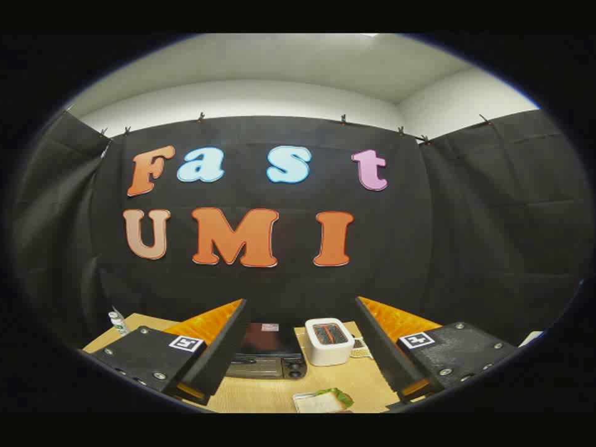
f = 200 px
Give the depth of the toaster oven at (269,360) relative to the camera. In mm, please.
399
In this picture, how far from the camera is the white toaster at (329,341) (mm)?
506
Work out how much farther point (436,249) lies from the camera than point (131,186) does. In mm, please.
164
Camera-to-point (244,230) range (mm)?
844
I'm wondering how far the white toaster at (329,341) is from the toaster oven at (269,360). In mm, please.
199
